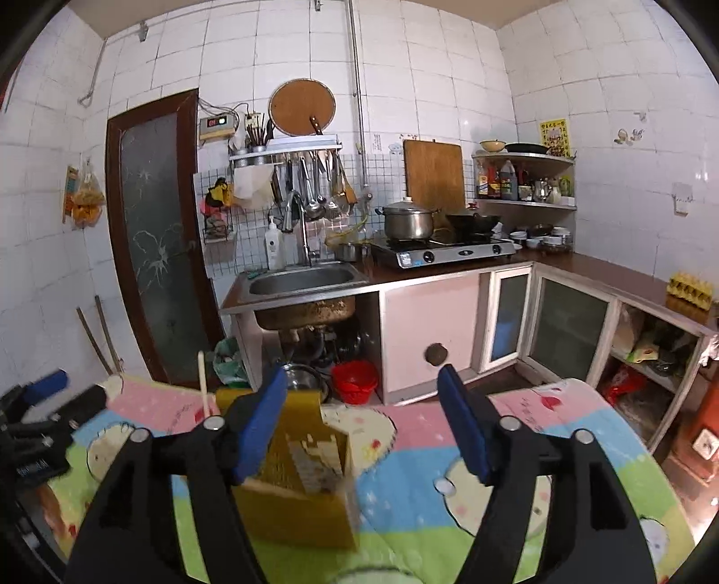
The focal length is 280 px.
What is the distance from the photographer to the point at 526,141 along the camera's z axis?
1627 millimetres

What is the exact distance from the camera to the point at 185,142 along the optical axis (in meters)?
1.121

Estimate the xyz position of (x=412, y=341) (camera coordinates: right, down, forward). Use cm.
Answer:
(24.3, 21.8, 126.6)

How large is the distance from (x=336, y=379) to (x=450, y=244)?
0.863 metres

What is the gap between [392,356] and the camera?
124.4 centimetres

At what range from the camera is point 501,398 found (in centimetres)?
39.2

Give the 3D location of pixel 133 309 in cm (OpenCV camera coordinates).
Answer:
(-140.9, 8.9, 128.7)

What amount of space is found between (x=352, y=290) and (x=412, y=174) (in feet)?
3.072

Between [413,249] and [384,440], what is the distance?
96.5cm

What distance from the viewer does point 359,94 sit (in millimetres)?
1294

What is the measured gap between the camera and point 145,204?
1.157 m

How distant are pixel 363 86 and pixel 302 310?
133.6cm

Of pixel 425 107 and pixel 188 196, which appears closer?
pixel 188 196

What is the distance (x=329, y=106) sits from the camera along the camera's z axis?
128.0 centimetres

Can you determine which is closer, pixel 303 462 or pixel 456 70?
pixel 303 462

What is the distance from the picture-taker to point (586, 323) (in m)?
1.006

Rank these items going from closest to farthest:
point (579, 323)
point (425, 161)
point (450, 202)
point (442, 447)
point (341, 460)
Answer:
point (341, 460)
point (442, 447)
point (579, 323)
point (425, 161)
point (450, 202)
